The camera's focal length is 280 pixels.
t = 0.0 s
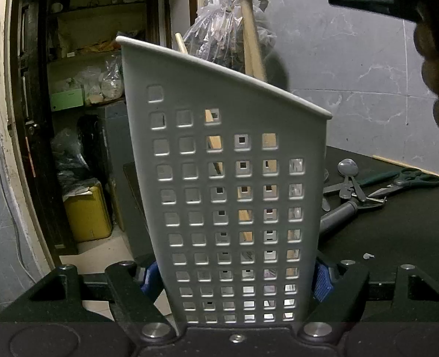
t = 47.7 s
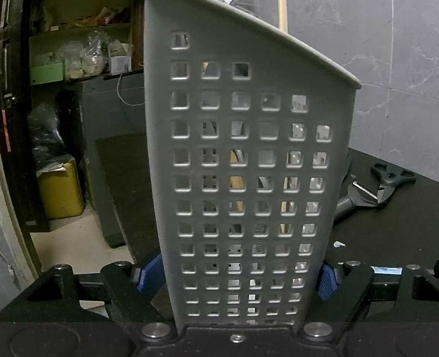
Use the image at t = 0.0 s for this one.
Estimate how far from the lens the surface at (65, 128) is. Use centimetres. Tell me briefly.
That's 169.6 centimetres.
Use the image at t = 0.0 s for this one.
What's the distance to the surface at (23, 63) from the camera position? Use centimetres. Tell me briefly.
About 117.3 centimetres from the camera.
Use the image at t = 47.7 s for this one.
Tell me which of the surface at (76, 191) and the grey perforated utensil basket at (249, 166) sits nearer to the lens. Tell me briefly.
Closer: the grey perforated utensil basket at (249, 166)
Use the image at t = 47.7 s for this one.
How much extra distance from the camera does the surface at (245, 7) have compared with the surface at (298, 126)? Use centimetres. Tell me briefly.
Something like 50.0 centimetres.
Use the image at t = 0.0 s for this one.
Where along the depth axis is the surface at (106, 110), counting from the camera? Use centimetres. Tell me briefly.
About 112.2 centimetres.
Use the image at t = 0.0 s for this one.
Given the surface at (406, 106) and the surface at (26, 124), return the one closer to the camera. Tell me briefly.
The nearer one is the surface at (406, 106).
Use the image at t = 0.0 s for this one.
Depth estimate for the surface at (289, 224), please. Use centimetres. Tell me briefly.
It's roughly 9.5 centimetres from the lens.
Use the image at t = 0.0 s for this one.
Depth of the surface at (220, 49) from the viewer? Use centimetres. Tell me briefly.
60.5 centimetres, roughly.
